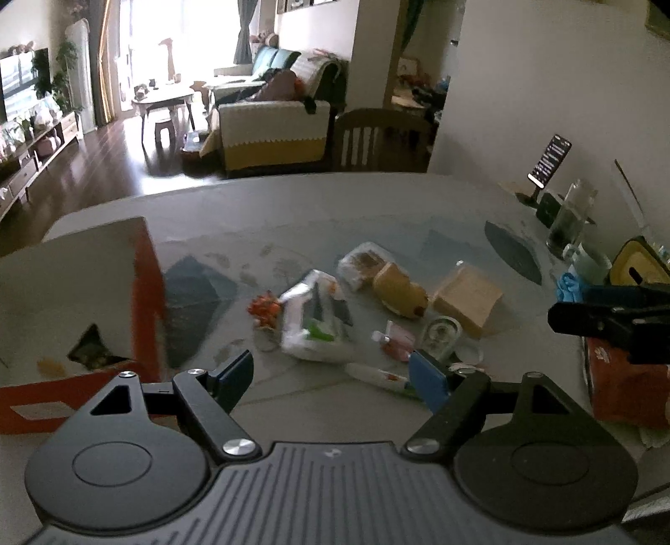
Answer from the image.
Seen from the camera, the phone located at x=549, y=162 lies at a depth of 0.64 meters.
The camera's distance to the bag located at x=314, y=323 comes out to 0.31 meters.
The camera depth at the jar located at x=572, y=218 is 0.51 meters.
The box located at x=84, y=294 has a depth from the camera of 0.33 meters.
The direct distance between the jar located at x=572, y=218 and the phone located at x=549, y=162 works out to 0.24 meters.
